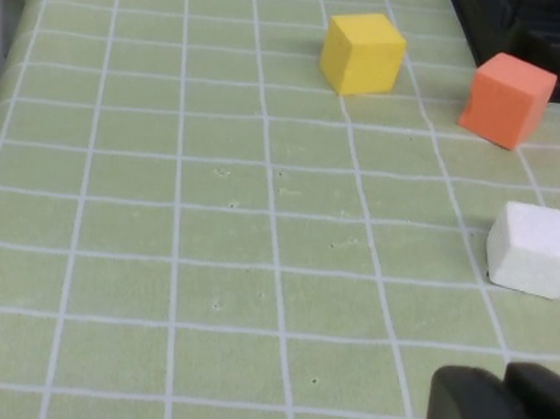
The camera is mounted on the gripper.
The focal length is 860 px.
Which is it in the photo: is the white cube at (533, 245) to the left or to the right of the yellow cube at (362, 53)? Format: JSON
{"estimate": "right"}
Is the yellow cube at (362, 53) narrow enough for a 0.11m grip? Format: JSON
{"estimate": true}
Up or down in the image: which way must the yellow cube at (362, 53) move to reach the white cube at (533, 245)? Format: JSON
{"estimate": "down"}
